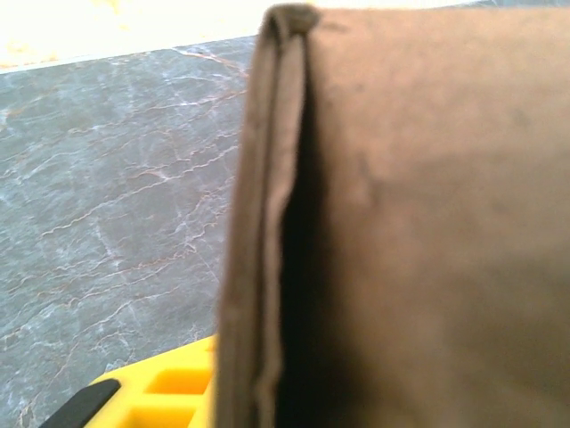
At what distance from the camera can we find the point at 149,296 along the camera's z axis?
173 mm

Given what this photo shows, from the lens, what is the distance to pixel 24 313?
0.17 meters

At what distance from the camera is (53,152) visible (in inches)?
8.04

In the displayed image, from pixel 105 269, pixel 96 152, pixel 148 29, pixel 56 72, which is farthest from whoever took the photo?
pixel 148 29

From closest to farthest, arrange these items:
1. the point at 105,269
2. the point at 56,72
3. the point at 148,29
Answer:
the point at 105,269 → the point at 56,72 → the point at 148,29

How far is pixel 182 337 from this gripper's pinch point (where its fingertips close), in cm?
9.0

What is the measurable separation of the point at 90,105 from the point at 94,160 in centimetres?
4.2

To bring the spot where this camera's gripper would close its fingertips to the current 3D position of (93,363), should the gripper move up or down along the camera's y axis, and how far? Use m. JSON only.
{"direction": "down", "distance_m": 0.034}

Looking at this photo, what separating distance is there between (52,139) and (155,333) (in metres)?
0.13

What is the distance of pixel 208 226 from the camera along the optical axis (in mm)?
190

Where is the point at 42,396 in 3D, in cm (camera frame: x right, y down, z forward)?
(-10.6, 8.0, 15.4)

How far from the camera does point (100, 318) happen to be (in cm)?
16.8

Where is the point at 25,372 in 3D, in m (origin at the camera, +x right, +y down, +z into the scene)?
(-0.116, 0.071, 0.157)

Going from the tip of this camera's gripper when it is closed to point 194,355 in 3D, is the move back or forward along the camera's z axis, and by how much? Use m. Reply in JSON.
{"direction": "back", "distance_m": 0.019}

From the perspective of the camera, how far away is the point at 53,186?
0.20 meters

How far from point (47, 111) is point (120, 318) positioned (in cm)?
14.2

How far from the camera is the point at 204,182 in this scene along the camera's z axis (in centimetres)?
20.1

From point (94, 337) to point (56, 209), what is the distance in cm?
7.5

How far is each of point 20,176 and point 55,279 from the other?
6.9 centimetres

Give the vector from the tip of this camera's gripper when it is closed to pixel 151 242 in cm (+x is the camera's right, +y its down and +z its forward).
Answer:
(-6.9, -2.0, 9.1)

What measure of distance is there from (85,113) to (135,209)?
0.08 meters

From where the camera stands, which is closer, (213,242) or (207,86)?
(213,242)

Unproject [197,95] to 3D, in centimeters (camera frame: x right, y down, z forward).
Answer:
(-5.4, -7.7, 22.7)

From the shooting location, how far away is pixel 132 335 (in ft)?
0.54

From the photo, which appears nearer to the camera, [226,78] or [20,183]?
[20,183]

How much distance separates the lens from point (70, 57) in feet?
0.80

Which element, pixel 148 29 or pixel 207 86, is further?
pixel 148 29
